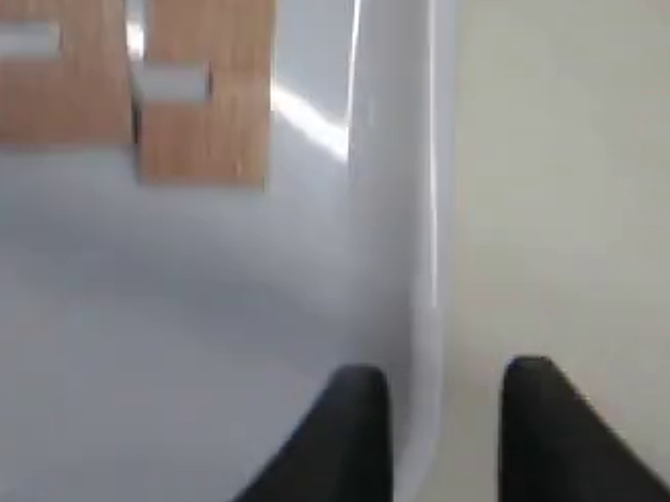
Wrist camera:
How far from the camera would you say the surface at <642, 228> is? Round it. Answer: Roughly 24 cm.
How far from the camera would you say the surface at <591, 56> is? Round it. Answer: Roughly 23 cm.
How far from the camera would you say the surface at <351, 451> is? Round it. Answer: Roughly 9 cm.
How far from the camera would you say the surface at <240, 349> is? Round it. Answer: Roughly 22 cm.
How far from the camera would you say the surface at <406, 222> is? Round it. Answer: Roughly 22 cm.
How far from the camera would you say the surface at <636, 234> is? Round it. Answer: Roughly 24 cm.
